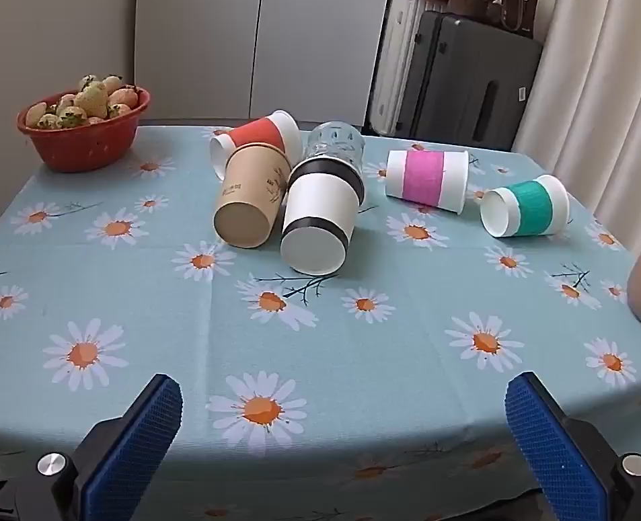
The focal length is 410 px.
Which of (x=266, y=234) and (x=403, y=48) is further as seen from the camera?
(x=403, y=48)

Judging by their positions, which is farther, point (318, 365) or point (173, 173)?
point (173, 173)

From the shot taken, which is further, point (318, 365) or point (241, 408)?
point (318, 365)

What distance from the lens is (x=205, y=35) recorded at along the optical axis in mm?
1441

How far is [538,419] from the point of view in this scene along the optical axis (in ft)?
0.284

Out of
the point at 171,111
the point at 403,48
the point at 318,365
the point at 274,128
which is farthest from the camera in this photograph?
the point at 171,111

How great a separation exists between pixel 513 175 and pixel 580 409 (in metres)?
0.443

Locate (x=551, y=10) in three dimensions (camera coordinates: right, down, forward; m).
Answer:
(0.781, -0.872, 1.079)

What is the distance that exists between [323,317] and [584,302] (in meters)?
0.276

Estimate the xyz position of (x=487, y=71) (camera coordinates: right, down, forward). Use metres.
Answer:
(0.534, -0.617, 1.171)

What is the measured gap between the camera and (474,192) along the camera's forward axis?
53.5 centimetres

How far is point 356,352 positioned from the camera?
0.959ft

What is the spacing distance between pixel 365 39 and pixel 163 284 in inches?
61.47

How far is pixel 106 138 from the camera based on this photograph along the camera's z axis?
43.2 centimetres

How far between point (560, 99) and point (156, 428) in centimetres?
142.9

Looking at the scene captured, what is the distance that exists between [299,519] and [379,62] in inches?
66.67

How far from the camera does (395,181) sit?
18.09 inches

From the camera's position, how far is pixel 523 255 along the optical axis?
1.396 feet

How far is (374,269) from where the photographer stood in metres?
0.373

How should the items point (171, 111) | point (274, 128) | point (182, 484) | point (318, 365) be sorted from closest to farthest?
point (182, 484)
point (318, 365)
point (274, 128)
point (171, 111)

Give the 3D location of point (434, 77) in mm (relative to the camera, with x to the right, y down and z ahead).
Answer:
(368, -606, 1244)

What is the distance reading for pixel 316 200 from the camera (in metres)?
0.341

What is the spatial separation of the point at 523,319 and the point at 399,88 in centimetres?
134.8
